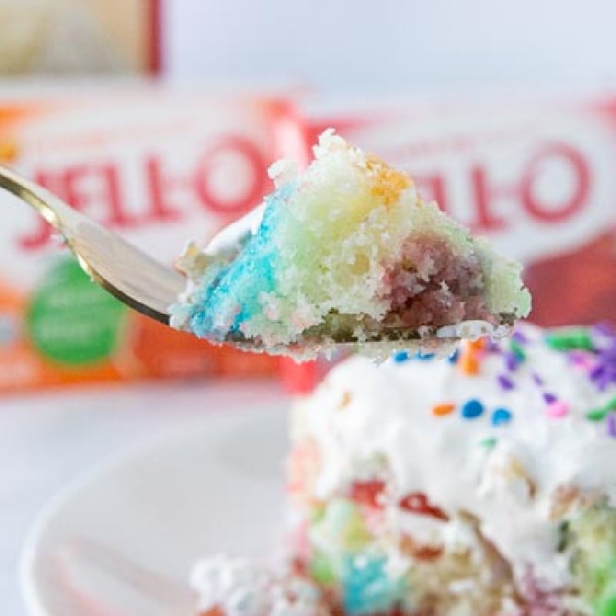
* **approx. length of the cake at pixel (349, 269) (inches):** 2
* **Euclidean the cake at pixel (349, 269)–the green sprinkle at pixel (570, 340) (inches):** 3
